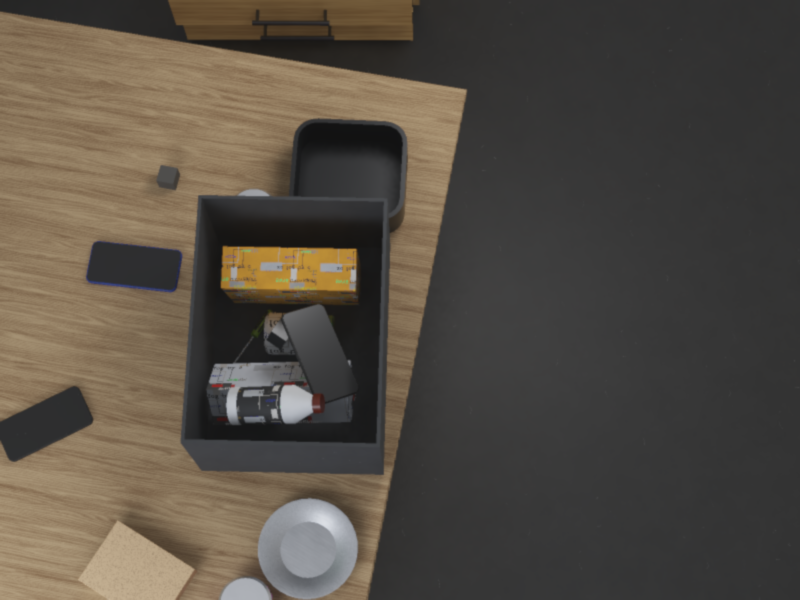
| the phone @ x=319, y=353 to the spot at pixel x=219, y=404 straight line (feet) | 0.6 |
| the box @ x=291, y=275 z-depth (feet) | 7.6 |
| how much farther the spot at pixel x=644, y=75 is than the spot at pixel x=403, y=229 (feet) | 2.4 |
